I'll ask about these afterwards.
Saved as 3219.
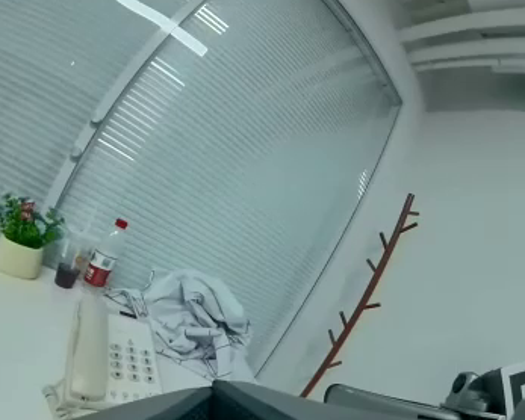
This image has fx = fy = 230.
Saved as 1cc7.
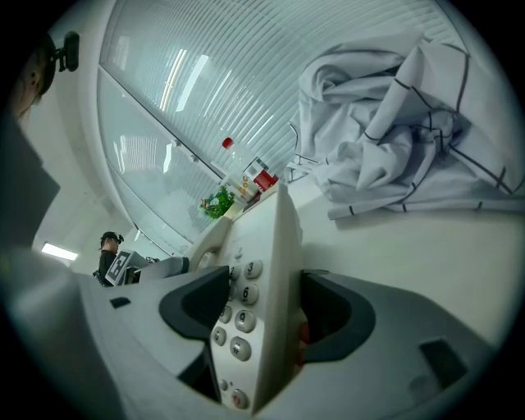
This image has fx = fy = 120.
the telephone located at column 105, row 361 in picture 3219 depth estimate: 0.216 meters
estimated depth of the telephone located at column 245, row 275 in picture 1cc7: 0.084 meters
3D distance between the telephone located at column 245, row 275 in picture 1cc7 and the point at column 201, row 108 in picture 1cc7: 0.516 meters
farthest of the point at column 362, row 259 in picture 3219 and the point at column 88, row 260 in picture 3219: the point at column 362, row 259 in picture 3219
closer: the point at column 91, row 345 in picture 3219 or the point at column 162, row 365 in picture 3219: the point at column 91, row 345 in picture 3219
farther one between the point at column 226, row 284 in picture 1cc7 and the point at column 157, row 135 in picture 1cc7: the point at column 157, row 135 in picture 1cc7
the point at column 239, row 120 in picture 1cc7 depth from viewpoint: 0.346 meters
